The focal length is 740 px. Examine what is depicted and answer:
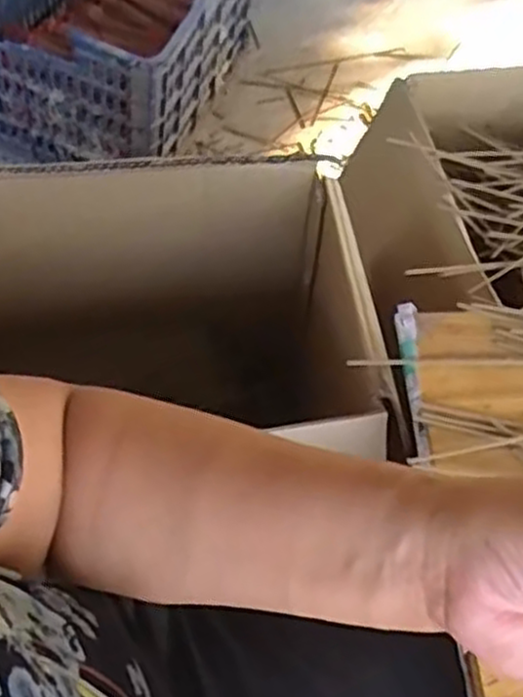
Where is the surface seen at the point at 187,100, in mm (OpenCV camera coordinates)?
(-112, -375, 1132)

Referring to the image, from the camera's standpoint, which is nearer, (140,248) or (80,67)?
(140,248)

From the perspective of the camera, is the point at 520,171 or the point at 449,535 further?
the point at 520,171

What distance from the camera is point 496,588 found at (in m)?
0.235

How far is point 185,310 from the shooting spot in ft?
2.631

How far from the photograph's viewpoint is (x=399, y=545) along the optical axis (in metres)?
0.258

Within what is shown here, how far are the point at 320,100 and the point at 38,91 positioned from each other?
49.2 centimetres

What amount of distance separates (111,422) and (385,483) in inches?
4.84

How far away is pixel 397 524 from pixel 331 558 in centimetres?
3.0

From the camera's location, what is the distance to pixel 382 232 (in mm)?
768

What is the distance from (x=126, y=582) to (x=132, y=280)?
0.507 m

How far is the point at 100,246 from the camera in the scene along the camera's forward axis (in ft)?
2.497

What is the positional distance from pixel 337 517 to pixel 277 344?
0.555 meters

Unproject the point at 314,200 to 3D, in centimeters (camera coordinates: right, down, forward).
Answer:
(4.9, -13.6, 68.8)

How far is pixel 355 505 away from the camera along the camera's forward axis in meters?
0.268

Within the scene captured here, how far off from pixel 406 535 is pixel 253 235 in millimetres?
533

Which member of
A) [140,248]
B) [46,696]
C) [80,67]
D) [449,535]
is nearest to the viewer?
[46,696]

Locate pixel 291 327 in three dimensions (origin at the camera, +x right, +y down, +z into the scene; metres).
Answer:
(0.032, -0.023, 0.809)

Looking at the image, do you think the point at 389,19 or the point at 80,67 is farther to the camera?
the point at 389,19

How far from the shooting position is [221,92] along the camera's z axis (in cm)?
129.0

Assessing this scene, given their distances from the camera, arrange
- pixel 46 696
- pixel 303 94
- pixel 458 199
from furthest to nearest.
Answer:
pixel 303 94 → pixel 458 199 → pixel 46 696

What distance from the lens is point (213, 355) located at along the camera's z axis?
0.825 meters

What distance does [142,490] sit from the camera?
0.298 m
